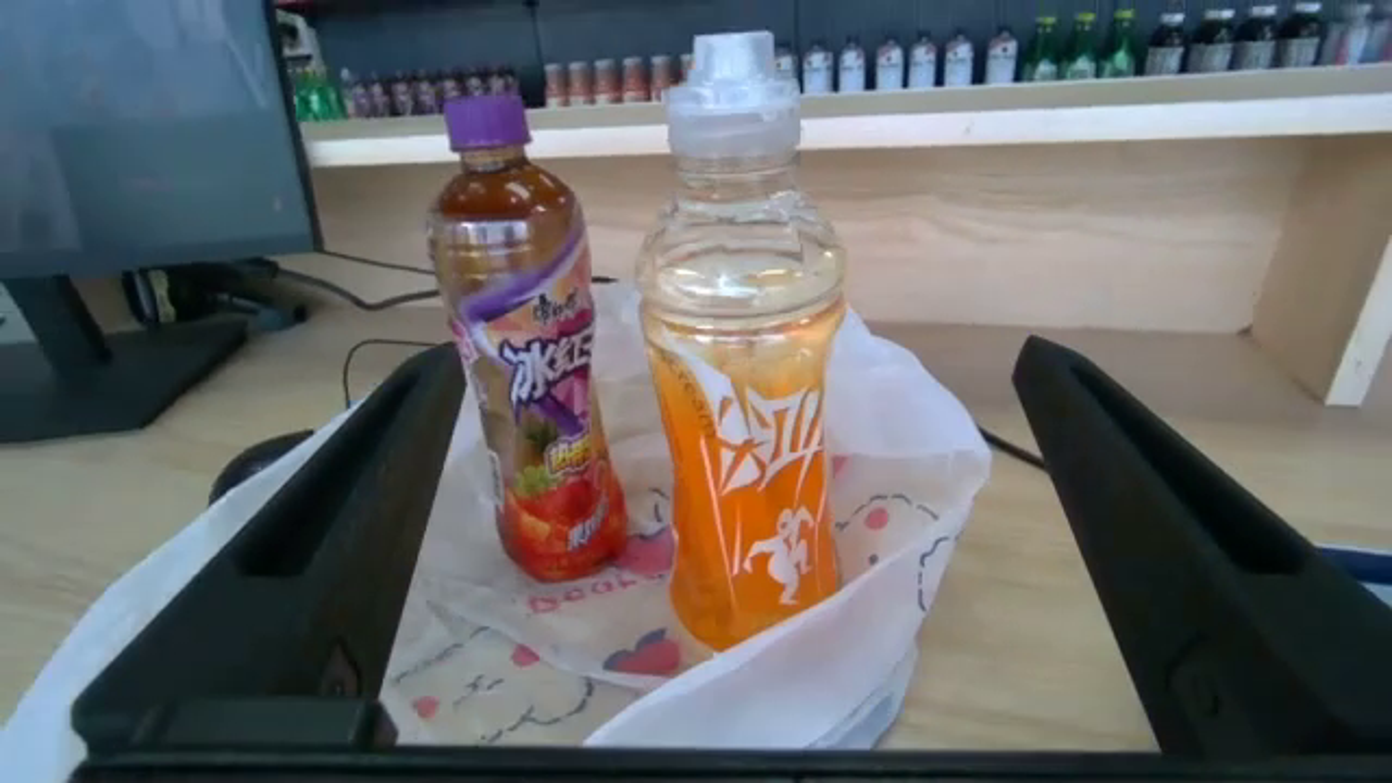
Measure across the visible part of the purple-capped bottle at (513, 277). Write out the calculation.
Real size: about 21.3 cm
Opposite edges: (483, 97), (564, 579)
Size in pixels = sqrt((564 - 483)^2 + (579 - 97)^2) = 489 px
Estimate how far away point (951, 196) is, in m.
0.524
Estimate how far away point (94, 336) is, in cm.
59.3
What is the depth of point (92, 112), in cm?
50.0
